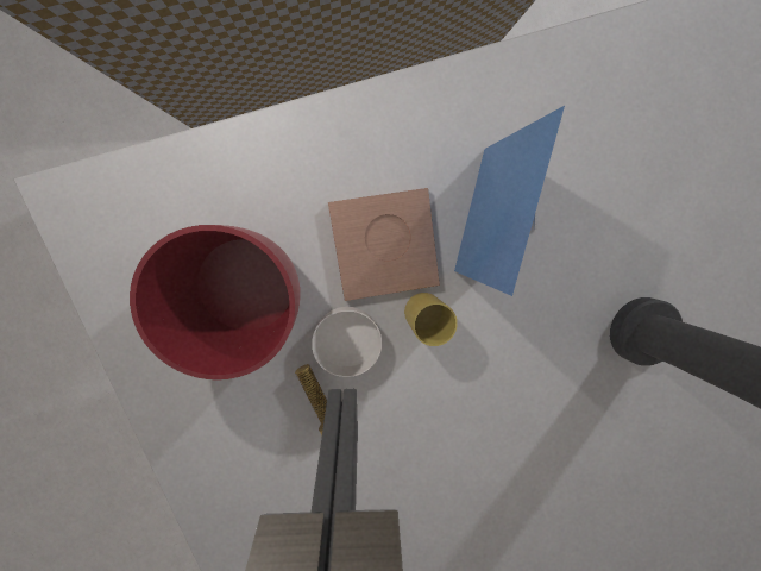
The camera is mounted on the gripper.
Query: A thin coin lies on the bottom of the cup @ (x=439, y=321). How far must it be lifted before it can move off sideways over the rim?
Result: 6cm.
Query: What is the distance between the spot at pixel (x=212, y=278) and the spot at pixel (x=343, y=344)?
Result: 17cm.
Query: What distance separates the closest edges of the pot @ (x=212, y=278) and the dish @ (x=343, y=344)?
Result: 3cm.
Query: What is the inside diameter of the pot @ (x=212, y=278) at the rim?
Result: 13cm.
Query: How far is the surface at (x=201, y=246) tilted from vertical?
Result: 11°.
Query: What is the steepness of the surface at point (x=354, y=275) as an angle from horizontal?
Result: 0°.
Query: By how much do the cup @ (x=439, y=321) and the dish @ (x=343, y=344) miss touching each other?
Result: 4cm.
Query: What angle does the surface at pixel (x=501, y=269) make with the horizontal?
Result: 90°.
